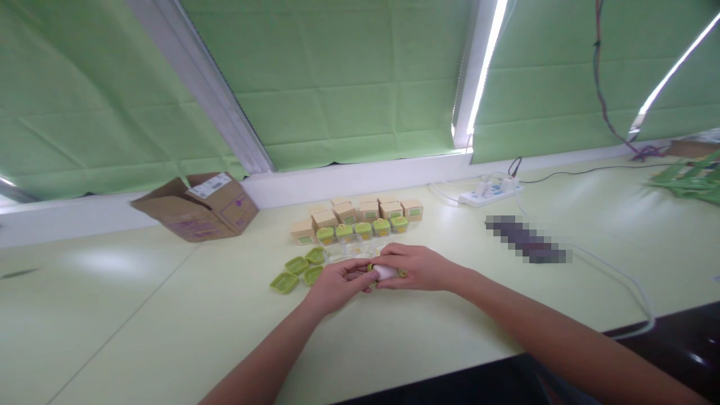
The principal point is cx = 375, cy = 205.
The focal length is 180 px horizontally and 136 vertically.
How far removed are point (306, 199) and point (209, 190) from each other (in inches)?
14.62

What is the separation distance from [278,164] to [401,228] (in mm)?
579

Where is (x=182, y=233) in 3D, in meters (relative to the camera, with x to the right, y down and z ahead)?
(-0.528, 0.103, 0.501)

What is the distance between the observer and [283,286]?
35.9 centimetres

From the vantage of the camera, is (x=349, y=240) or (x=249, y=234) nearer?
(x=349, y=240)

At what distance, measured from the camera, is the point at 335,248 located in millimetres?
440

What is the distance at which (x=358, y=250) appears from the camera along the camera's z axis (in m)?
0.42

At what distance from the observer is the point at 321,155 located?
0.72 meters

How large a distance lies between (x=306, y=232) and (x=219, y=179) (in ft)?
1.15

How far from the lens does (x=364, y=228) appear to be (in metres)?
0.46

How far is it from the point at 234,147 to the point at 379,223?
0.57m

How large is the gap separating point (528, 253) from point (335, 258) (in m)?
0.42

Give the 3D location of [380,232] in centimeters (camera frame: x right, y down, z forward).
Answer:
(1.4, 9.2, 46.6)

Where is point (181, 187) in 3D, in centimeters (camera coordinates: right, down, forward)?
(-48.5, -5.8, 45.7)

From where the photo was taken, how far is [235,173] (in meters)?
0.69

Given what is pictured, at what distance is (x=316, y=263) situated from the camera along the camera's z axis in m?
0.41

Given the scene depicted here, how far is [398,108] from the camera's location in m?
0.66

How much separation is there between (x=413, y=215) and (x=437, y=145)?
1.486 feet

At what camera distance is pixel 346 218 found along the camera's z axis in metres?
0.53

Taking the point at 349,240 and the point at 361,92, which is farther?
the point at 361,92

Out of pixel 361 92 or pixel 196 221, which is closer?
pixel 196 221
